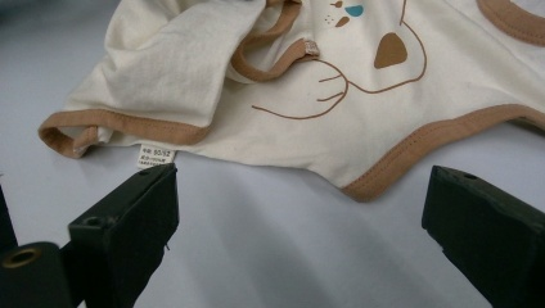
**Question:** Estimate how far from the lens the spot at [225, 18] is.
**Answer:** 0.154 m

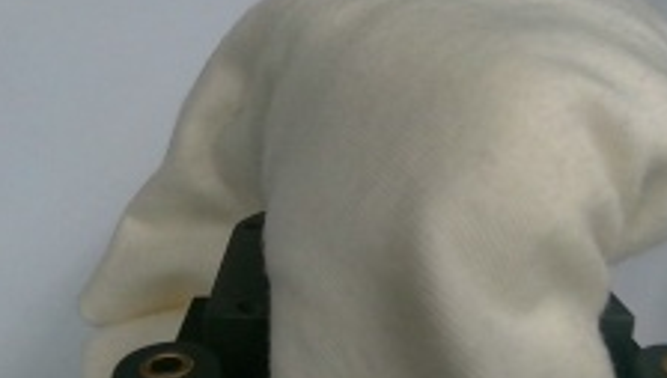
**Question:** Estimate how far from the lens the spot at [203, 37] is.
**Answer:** 0.293 m

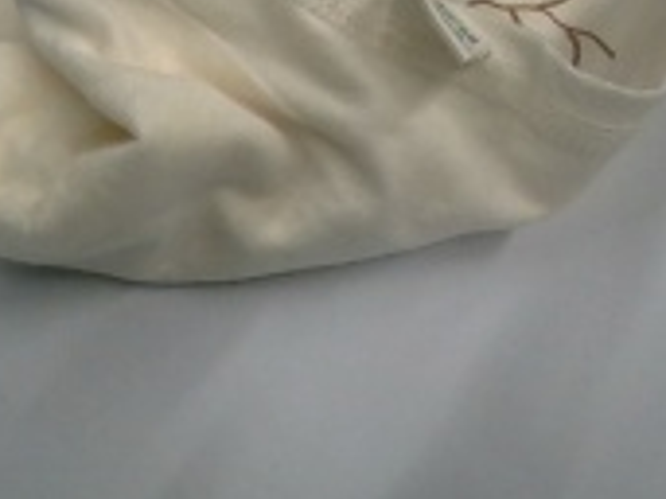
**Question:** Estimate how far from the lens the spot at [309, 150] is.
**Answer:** 0.144 m

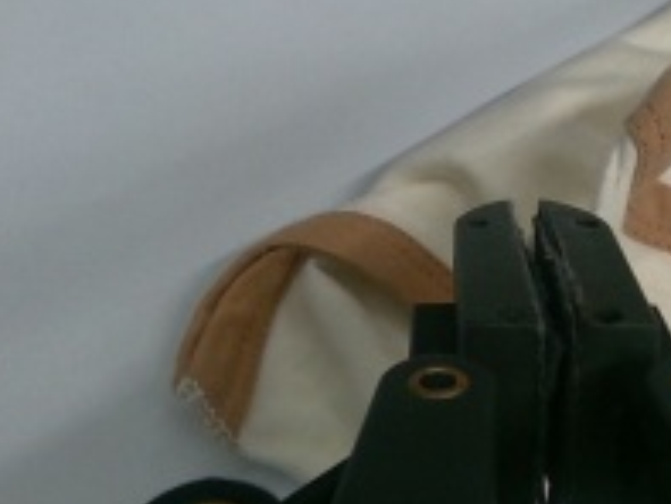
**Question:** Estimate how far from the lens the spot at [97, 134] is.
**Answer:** 0.166 m

